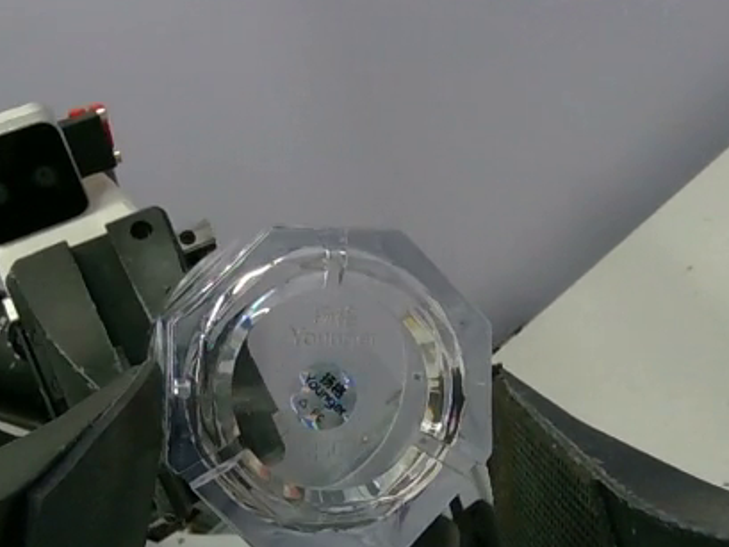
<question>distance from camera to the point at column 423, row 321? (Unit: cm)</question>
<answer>Estimated at 13.4 cm.</answer>
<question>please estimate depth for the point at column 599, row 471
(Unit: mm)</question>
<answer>89 mm.</answer>
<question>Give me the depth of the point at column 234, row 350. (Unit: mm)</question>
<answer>Around 130 mm.</answer>
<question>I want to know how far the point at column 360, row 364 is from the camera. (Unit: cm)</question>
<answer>Approximately 13.4 cm.</answer>
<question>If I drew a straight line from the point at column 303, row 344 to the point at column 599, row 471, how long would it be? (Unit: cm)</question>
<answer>Roughly 6.1 cm.</answer>
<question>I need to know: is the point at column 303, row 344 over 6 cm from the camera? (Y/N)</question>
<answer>Y.</answer>
